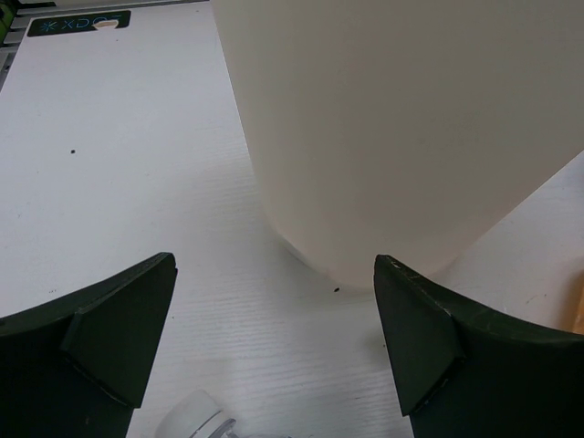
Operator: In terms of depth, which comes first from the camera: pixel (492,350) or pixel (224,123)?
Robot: Pixel (492,350)
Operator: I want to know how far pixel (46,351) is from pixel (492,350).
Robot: Approximately 3 in
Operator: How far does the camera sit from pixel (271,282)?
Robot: Approximately 9 in
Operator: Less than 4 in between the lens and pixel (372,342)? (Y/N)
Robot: N
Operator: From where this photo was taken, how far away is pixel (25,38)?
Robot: Approximately 15 in
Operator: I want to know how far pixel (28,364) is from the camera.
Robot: Approximately 3 in
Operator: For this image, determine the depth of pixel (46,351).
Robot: Approximately 3 in
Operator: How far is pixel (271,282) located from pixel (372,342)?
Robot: Approximately 3 in
